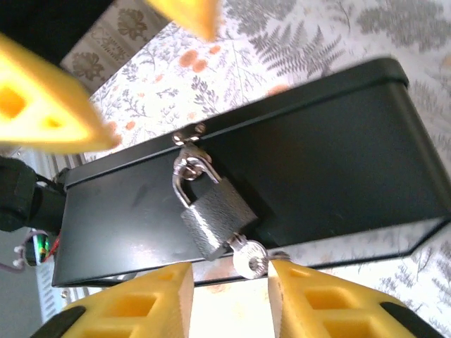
Input: How far away from the fingertips is the black box near 338,155 (cm)? Round it. Use a full sentence.
Output: The separation between the fingertips and the black box near 338,155 measures 8 centimetres.
Input: Determine whether the key near 247,259 is within 1.9 centimetres of the end-effector fingertips.
Output: No
Input: How far away along the pointing direction is the padlock near 215,215 from the gripper fingertips (cm)? Round it. Use a full sentence.
Output: Counting only the direction the gripper points, the padlock near 215,215 is ahead of the jaw tips by 4 centimetres.
